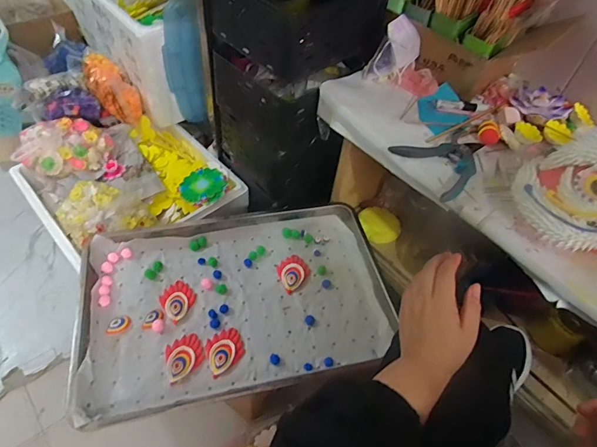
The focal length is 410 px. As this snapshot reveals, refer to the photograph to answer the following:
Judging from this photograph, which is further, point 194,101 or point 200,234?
point 194,101

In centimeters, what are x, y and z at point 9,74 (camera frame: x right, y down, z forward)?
(-88.4, -45.8, 124.4)

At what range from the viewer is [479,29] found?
795mm

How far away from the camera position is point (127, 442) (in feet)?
2.849

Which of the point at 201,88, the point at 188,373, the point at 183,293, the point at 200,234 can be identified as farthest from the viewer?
the point at 201,88

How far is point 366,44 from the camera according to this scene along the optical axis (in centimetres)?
90.9

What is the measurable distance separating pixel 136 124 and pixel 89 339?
0.763 meters

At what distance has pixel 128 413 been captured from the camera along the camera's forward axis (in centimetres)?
65.0

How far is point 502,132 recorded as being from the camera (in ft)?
2.607

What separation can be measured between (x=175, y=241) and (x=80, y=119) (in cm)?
54.0

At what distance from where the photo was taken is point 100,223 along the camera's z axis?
94.7 cm

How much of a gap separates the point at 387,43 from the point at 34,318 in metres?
1.095

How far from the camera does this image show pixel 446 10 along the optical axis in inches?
32.04

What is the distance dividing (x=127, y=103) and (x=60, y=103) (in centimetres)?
18.1

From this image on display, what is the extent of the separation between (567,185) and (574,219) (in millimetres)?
53

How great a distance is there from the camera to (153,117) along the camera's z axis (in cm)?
124.0

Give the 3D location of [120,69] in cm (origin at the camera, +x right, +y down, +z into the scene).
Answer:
(-53.5, -46.3, 122.0)

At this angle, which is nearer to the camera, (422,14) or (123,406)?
(123,406)

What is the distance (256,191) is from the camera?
1.141 m

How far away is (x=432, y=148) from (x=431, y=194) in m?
0.094

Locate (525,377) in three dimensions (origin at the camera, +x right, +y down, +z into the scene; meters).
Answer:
(0.481, 0.327, 0.862)

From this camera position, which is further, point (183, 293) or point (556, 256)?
point (183, 293)

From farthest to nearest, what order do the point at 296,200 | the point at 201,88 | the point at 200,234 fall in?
the point at 201,88
the point at 296,200
the point at 200,234
